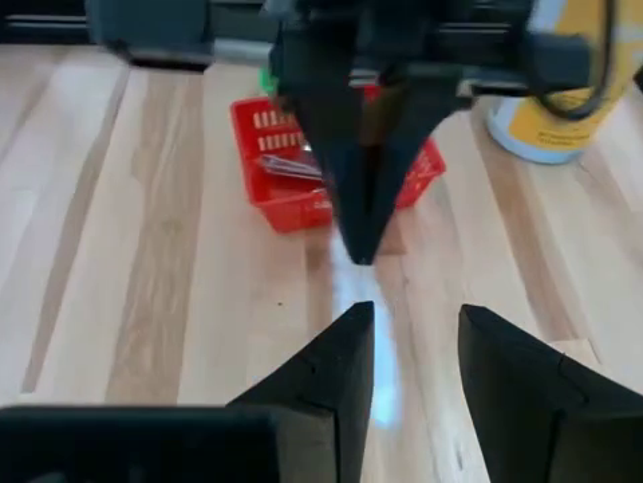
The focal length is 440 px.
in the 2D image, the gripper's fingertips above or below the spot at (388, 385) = above
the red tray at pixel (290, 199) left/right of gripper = left
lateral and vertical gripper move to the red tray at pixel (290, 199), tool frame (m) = 0.074 to the left, then 0.026 down
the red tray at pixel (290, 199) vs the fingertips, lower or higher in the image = higher
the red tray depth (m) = 0.321
